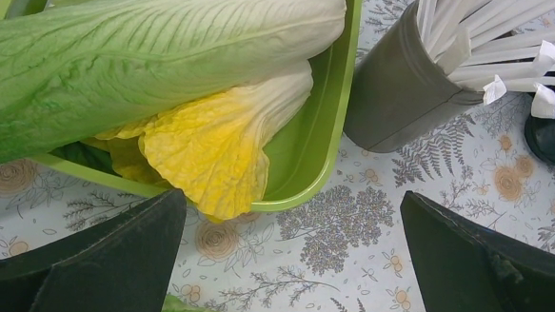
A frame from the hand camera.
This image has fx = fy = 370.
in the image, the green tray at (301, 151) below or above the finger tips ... Above.
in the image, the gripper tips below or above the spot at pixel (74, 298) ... Above.
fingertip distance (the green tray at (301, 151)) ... 22.3 cm.
